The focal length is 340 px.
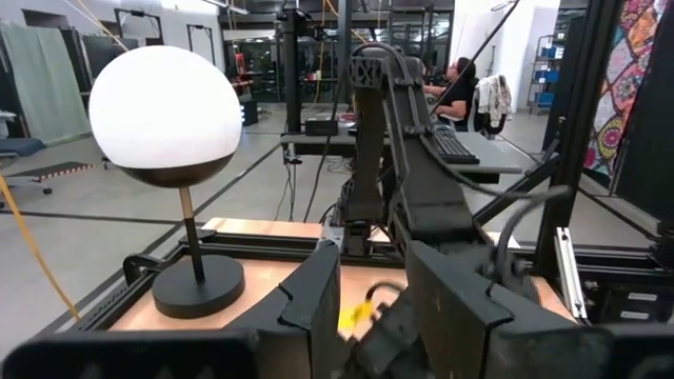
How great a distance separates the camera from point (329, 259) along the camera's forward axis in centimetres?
9.0

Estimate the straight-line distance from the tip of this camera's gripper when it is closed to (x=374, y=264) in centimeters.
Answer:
59.8

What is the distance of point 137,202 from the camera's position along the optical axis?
3255 millimetres

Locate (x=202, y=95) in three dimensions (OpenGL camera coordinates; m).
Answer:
(-0.190, 0.135, -0.469)

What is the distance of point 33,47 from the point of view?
452.4 cm

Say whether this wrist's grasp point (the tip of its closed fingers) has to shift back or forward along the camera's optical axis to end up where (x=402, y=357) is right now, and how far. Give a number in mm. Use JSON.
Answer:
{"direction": "forward", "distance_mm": 177}

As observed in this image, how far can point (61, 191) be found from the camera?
353.3cm

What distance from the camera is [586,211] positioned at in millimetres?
3127

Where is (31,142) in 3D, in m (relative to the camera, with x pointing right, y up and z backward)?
(-3.139, 0.511, -3.425)

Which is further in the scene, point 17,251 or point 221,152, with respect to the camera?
point 17,251

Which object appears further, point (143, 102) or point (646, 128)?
point (646, 128)

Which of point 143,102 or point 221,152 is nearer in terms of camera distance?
point 143,102

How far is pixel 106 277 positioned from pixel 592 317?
2.475m

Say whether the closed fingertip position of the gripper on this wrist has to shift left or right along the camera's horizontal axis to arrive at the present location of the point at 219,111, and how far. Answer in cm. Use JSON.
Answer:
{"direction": "left", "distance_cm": 18.1}

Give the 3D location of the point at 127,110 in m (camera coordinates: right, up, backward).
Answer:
(-0.275, 0.108, -0.438)

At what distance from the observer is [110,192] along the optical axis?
3513 millimetres

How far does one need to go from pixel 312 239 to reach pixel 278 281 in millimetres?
142

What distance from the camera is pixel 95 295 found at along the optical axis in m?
1.964

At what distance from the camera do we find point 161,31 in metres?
4.772

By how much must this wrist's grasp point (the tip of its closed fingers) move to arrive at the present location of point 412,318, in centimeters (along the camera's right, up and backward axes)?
(5.4, -9.1, -18.9)

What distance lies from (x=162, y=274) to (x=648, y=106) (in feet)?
13.166

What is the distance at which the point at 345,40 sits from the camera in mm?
1041

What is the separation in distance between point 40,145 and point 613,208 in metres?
5.690

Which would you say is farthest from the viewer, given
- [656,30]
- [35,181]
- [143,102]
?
[35,181]

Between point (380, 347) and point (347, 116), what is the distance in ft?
3.419

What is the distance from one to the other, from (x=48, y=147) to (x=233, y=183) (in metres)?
3.272

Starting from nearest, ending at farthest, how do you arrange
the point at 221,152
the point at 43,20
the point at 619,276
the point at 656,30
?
the point at 221,152 < the point at 619,276 < the point at 656,30 < the point at 43,20
